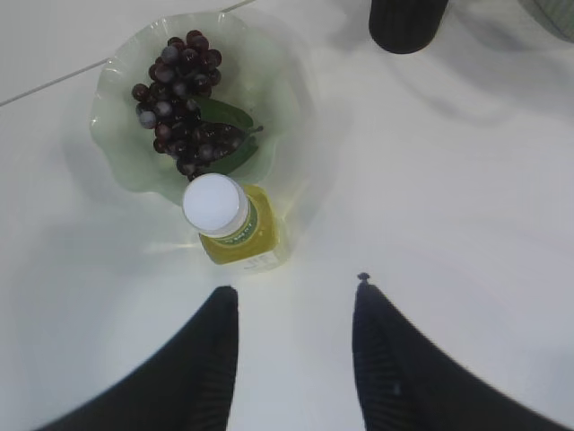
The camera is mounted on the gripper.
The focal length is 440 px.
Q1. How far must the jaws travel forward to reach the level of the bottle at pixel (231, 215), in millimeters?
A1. Approximately 157 mm

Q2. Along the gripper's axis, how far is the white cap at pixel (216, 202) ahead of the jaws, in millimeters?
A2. Approximately 162 mm

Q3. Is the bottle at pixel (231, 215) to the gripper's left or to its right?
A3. Left

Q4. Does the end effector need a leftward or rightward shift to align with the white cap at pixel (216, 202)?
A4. Left

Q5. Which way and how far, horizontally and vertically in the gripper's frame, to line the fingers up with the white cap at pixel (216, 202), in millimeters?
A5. Left by 49 mm and down by 30 mm

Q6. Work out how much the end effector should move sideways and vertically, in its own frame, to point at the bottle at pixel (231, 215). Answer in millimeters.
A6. Left by 39 mm and down by 37 mm

